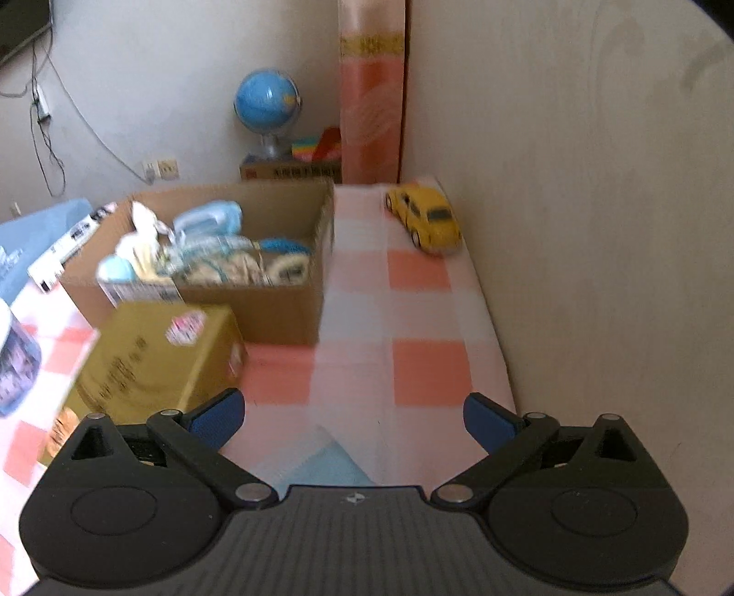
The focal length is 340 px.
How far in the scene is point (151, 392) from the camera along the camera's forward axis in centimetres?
15.3

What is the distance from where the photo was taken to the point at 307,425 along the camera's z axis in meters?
0.207

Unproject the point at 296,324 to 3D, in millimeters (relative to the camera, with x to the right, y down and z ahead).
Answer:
(-40, 7, 227)

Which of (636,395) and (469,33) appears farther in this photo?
(469,33)

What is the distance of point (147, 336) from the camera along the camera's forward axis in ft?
0.584

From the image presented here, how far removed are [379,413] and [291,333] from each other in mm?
81

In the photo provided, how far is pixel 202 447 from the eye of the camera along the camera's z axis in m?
0.069

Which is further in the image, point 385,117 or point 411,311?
point 385,117

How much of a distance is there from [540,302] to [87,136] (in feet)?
5.403

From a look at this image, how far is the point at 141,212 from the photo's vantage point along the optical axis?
29.6cm

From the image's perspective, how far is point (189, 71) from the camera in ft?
2.859

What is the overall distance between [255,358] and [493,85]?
0.301 metres

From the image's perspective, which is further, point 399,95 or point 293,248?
point 399,95

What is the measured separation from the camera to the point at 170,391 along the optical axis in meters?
0.155

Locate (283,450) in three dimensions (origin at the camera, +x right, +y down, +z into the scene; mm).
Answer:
(-44, 83, 195)

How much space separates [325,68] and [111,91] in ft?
2.784

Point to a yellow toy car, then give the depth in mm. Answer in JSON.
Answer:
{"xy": [425, 223], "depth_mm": 316}

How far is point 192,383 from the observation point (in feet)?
0.525
